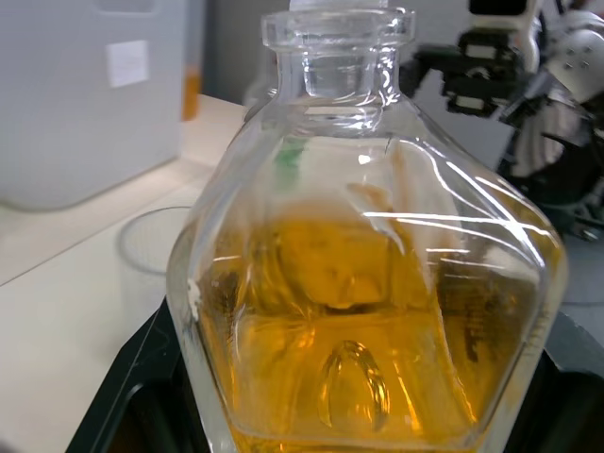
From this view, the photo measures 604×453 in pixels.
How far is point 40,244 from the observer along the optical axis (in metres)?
0.325

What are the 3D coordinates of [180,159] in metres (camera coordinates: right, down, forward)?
(-0.168, -0.091, 0.514)

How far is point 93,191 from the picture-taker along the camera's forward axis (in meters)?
0.384

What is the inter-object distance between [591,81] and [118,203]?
464mm

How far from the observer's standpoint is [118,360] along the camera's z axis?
0.064m

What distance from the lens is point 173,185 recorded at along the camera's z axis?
1.488 ft

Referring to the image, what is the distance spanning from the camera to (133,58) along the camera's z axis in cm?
36.6

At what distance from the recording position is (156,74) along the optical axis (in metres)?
0.403

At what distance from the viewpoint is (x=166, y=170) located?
0.480 m

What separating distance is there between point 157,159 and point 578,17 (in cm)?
44.1

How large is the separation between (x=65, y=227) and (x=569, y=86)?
0.478 m

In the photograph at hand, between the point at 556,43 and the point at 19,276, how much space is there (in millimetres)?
472

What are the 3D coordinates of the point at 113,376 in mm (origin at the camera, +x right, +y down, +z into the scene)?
(-32, 25, 62)

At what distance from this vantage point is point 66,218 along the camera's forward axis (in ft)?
1.191

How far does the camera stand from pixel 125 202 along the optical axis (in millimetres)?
406

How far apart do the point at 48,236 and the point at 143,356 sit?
1.119ft

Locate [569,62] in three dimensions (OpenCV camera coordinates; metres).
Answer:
(0.223, -0.136, 0.308)
